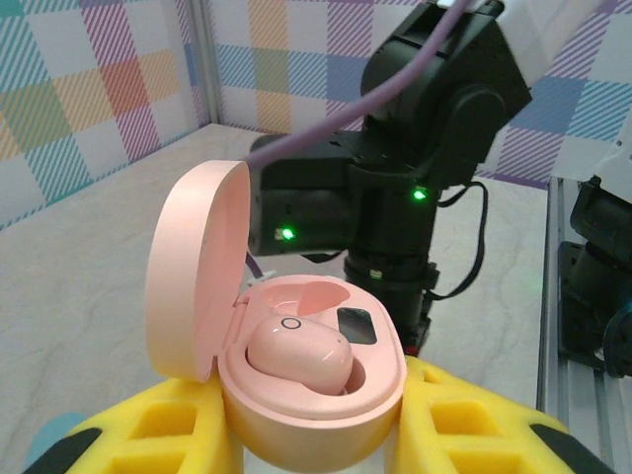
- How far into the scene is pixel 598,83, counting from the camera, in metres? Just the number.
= 0.581
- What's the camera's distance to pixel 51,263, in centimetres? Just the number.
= 49.8
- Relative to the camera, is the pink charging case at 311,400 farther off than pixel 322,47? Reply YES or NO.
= NO
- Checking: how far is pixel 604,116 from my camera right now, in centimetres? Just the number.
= 60.0
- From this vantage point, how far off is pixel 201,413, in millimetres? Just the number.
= 65
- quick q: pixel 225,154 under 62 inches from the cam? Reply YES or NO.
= YES
